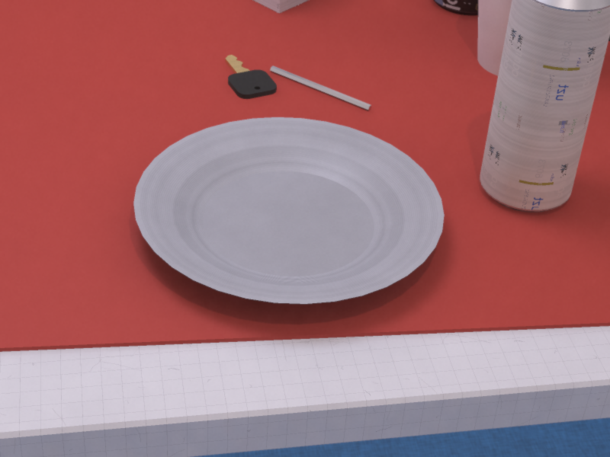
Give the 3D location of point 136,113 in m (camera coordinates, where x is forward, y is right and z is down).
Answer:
(0.731, -0.104, -0.071)

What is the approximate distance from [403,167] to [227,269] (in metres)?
0.131

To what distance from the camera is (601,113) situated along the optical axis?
764mm

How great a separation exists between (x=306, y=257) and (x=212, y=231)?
0.054m

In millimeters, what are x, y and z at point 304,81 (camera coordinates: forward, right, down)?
(766, 0, -95)

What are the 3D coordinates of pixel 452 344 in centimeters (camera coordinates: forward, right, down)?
(58.7, 7.3, 5.8)

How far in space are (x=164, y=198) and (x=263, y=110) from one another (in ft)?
0.412

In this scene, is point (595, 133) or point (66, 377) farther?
point (595, 133)

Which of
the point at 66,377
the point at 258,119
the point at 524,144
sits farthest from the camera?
the point at 258,119

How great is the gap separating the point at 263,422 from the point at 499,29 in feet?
1.128

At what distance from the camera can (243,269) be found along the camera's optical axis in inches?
24.05

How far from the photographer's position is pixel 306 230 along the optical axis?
2.107 feet

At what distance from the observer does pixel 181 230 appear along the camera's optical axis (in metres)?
0.625

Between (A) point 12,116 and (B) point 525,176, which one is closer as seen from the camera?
(B) point 525,176

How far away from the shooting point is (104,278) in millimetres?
607

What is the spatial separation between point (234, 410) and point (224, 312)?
6.4 centimetres

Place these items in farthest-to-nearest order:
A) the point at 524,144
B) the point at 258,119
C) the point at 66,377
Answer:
the point at 258,119 > the point at 524,144 > the point at 66,377

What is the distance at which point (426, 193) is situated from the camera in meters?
0.654

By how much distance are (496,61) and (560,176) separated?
0.154 m

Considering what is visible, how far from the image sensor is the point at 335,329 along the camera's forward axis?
1.927 ft

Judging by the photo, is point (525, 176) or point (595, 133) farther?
point (595, 133)

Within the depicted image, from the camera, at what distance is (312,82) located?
2.510ft

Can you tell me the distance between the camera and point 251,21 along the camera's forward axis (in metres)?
0.833
